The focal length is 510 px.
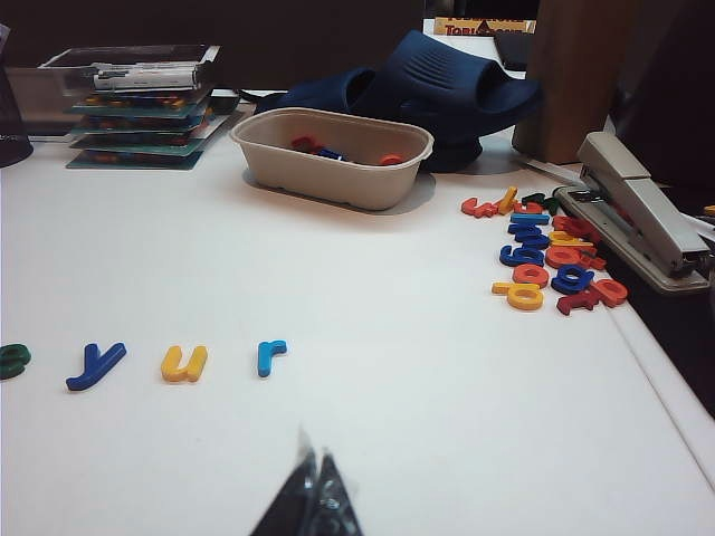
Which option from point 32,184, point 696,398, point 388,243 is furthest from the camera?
point 32,184

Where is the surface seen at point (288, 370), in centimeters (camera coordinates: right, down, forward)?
(-4.3, 6.0, 29.4)

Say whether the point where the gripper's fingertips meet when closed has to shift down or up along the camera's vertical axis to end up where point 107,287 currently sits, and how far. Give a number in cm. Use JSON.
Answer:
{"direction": "up", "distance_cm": 2.2}

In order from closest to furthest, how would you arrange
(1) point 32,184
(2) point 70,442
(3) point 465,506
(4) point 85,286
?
(3) point 465,506 < (2) point 70,442 < (4) point 85,286 < (1) point 32,184

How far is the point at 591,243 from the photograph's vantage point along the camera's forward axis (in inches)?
15.89

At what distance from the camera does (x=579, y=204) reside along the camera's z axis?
447 millimetres

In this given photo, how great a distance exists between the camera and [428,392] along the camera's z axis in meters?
0.282

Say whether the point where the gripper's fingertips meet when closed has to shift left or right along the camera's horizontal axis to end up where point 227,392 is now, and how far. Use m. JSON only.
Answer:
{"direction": "left", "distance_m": 0.066}

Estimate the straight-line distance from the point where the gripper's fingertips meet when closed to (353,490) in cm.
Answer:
15.3

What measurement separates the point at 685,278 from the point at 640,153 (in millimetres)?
224

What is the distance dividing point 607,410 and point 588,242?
174 mm

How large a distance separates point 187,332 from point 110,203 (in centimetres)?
20.9

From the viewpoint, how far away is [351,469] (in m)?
0.242

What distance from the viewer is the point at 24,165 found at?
1.736ft

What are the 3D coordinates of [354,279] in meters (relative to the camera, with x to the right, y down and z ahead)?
(-0.007, 0.010, 0.369)

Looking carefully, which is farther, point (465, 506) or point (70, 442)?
point (70, 442)

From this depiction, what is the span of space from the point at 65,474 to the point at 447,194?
37.1cm

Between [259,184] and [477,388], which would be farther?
[259,184]

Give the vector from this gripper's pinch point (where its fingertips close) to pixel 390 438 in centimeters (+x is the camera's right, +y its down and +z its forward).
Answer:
(2.2, 5.0, 16.1)

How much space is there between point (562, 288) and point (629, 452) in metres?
0.131

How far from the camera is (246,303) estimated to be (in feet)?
1.133

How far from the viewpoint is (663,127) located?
50.5cm

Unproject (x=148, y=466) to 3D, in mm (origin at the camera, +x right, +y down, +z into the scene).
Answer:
(-102, 95, 242)

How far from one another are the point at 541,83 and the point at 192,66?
1.258ft

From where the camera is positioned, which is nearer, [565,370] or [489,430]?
[489,430]

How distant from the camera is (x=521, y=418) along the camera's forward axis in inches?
10.58

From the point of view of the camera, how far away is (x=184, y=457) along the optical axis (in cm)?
24.6
